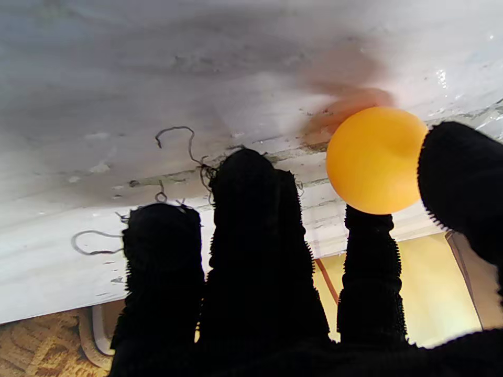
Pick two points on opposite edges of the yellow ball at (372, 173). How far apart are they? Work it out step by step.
Actual span ≈ 3.7 cm
Opposite edges: (368, 212), (380, 107)
Span in pixels = √((380 − 368)² + (212 − 107)²) = 106 px
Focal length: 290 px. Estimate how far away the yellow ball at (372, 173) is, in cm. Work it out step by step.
Depth = focal length × actual span / span in pixels = 290 × 3.7 / 106 = 10.1 cm
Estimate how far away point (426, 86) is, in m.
0.108
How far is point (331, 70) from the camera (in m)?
0.086
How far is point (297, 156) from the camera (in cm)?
13.0
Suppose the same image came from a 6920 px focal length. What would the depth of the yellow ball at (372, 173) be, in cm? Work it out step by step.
Depth = focal length × actual span / span in pixels = 6920 × 3.7 / 106 = 241.5 cm
